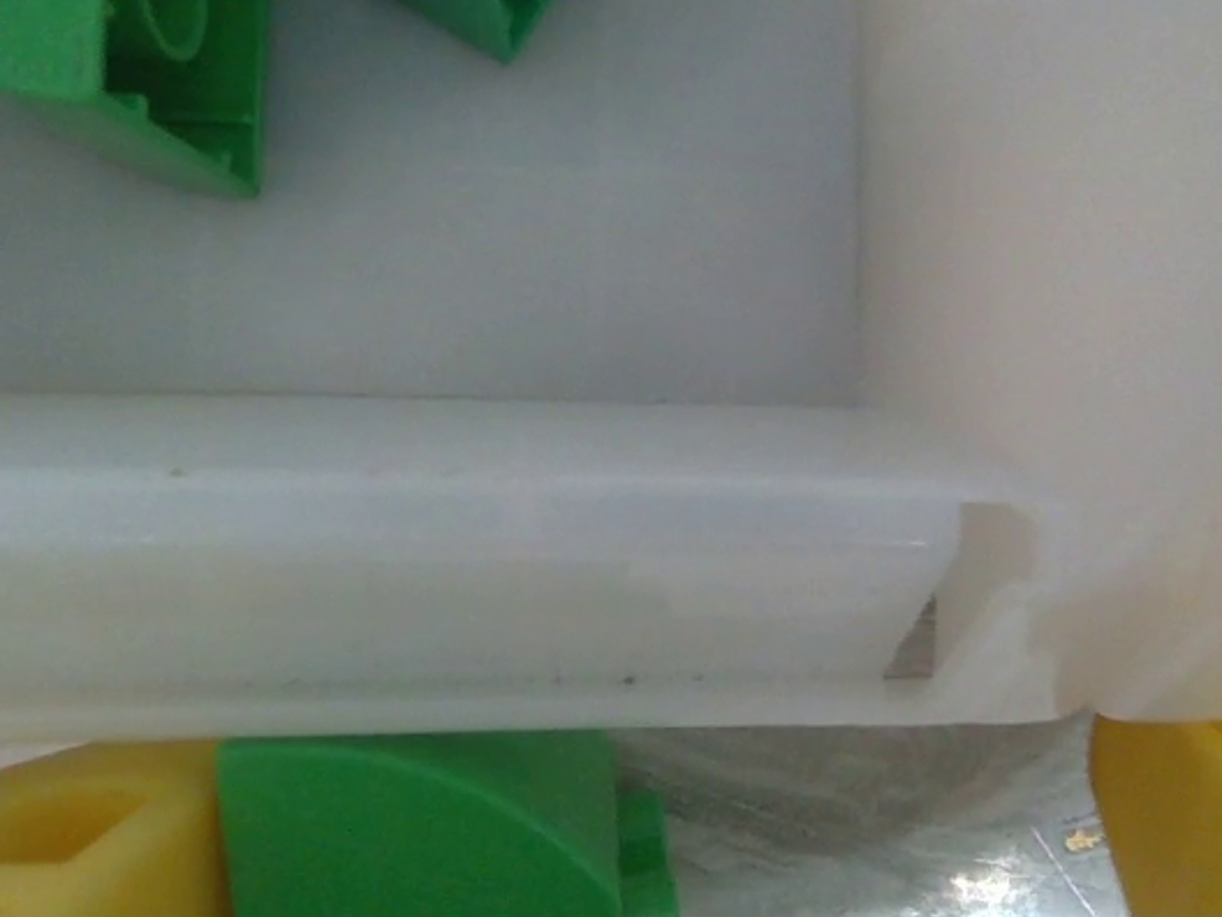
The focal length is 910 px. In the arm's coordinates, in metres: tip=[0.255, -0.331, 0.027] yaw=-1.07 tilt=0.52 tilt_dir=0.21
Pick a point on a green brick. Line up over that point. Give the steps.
Green brick: at (420, 834)
Where the gripper would land: (706, 709)
Offset right in the image ≈ -0.026 m
Offset up in the image ≈ 0.002 m
Image right, in the arm's axes = (cos(yaw), sin(yaw)) = (cos(-1.07), sin(-1.07)) = (0.480, -0.877)
Image up, in the arm's axes = (-sin(yaw), cos(yaw)) = (0.877, 0.480)
Move = offset right × image right + offset up × image up = -0.026 × (0.480, -0.877) + 0.002 × (0.877, 0.480) = (-0.011, 0.024) m
Goal = tip + move = (0.255, -0.331) + (-0.011, 0.024) = (0.244, -0.307) m
Distance to move = √((-0.011)² + 0.024²) = 0.026 m
Lined up already (within 0.02 m)? 0.026 ≥ 0.02, so no
